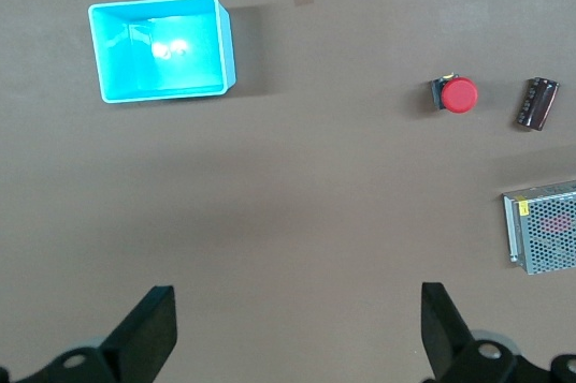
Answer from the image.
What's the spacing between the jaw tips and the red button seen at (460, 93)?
It measures 34.1 cm.
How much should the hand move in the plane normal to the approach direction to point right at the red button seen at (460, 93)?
Shift 15.4 cm right and 8.3 cm up.
